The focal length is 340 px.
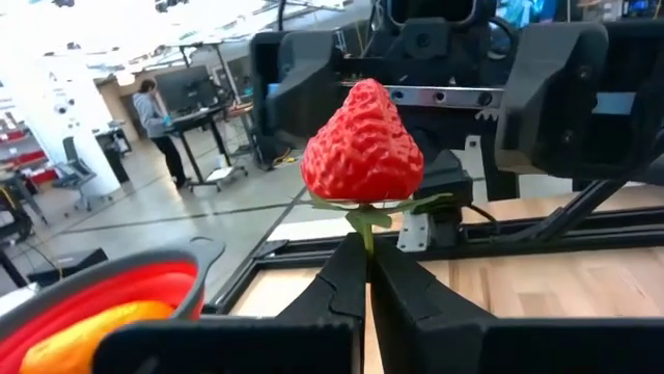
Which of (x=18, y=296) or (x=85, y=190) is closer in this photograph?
(x=18, y=296)

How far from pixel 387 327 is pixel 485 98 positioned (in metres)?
0.12

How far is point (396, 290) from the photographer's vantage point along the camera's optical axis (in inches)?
2.72

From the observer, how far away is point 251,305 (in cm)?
57.0

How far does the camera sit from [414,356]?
0.06 m

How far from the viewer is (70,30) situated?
426.9 cm

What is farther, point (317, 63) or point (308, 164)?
point (317, 63)

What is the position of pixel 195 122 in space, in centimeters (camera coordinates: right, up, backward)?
(-162.4, 79.2, -390.2)

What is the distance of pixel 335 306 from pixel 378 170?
0.04 metres

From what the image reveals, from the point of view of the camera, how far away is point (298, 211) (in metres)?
3.00

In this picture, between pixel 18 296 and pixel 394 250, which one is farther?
pixel 18 296

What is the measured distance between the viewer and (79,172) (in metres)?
4.49

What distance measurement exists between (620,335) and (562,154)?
127 mm

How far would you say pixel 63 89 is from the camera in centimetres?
432.0

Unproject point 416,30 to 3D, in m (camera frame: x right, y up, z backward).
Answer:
(0.041, 0.081, -0.170)

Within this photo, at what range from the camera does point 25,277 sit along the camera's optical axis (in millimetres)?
2604

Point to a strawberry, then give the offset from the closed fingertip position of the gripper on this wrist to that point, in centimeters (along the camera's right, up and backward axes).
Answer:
[362, 143], offset (-0.3, 3.1, 2.6)

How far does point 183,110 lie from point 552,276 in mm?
4124
